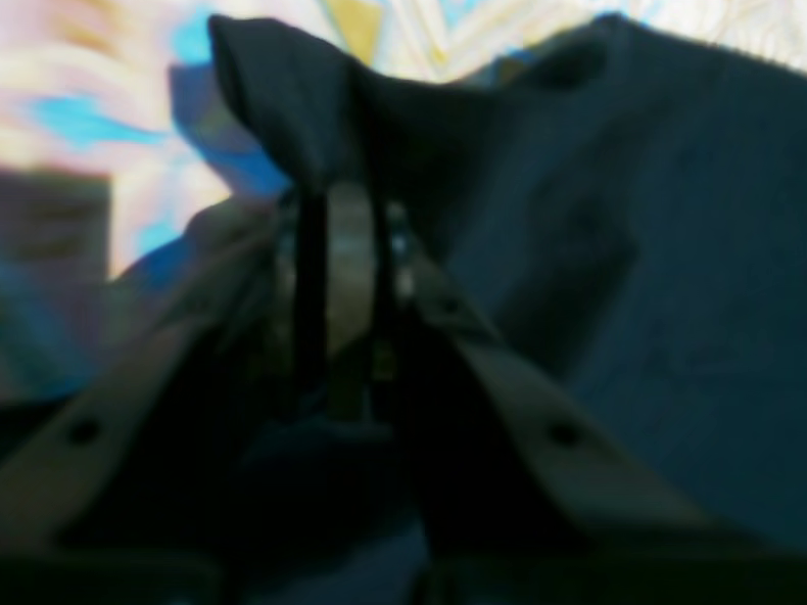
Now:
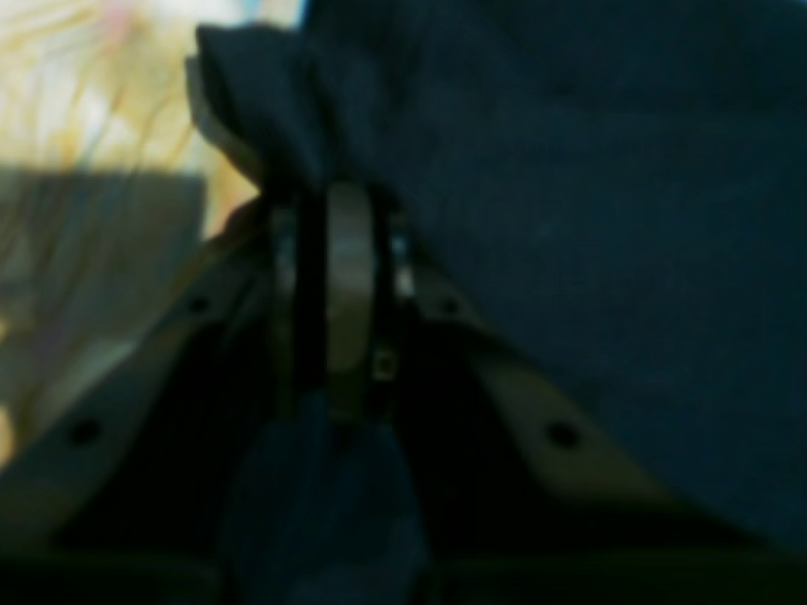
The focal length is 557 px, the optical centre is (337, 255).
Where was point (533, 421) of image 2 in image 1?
on the gripper
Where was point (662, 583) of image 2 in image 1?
on the gripper
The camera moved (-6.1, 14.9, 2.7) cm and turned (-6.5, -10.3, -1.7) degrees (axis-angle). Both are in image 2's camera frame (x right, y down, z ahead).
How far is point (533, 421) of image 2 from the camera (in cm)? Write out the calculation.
Match in image 1: it moves with the camera, so can't triangulate
Estimated depth ≈ 6.6 cm
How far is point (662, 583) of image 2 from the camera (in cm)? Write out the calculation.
Match in image 1: it moves with the camera, so can't triangulate
Estimated depth ≈ 4.1 cm
